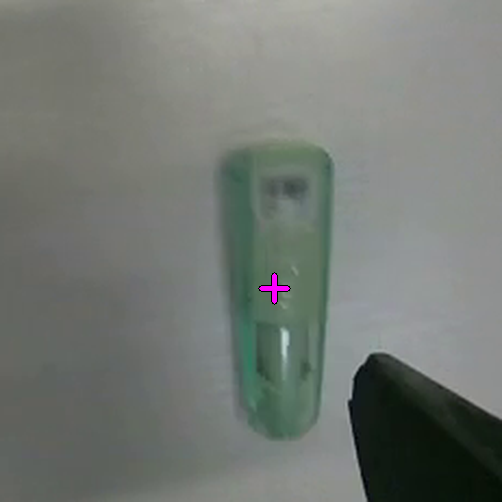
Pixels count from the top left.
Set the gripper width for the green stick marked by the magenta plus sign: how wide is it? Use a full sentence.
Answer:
In reality, the green stick marked by the magenta plus sign is 2.8 centimetres wide.
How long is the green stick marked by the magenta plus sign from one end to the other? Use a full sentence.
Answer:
Lengthwise, the green stick marked by the magenta plus sign comes in at around 8.7 centimetres.
